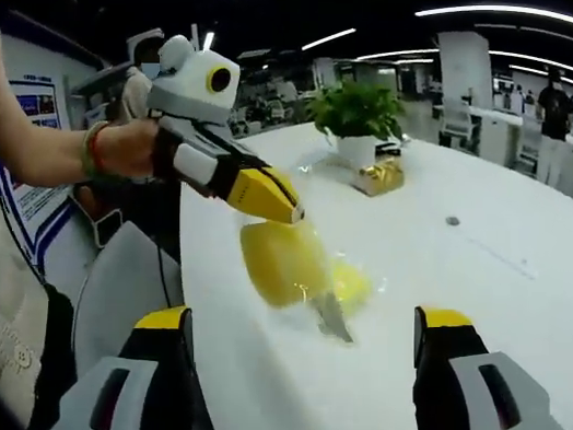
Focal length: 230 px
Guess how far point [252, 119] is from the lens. Approximately 5282 mm
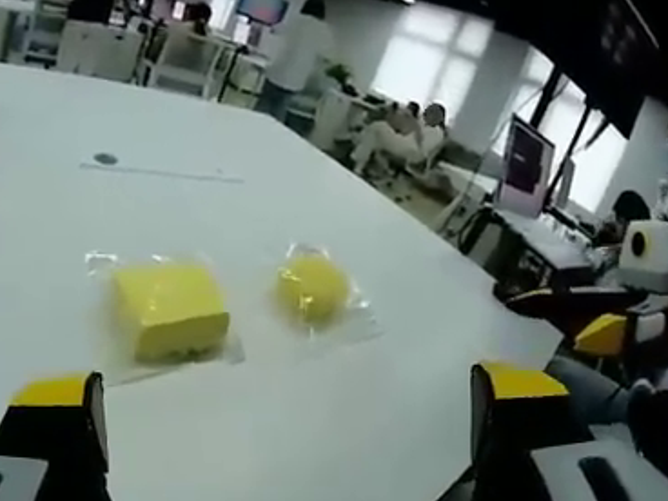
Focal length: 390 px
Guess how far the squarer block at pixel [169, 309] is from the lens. Approximately 281 mm
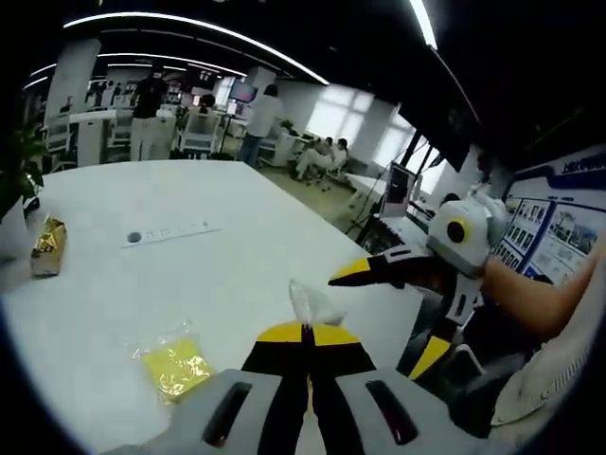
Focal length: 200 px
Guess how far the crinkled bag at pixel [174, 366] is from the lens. Approximately 173 mm
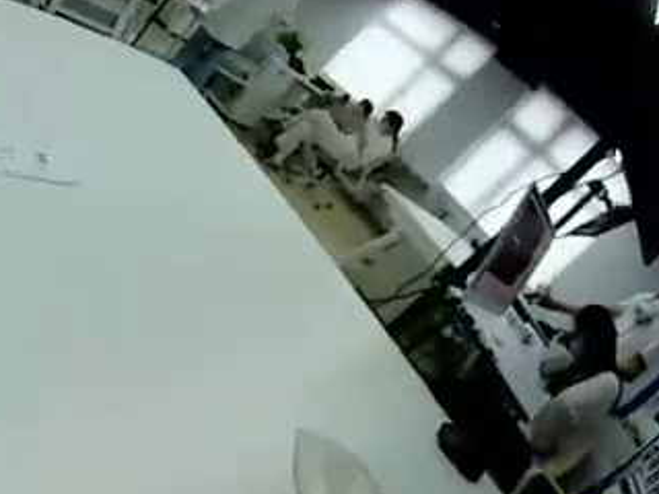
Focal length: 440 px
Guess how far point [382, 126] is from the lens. Approximately 3869 mm
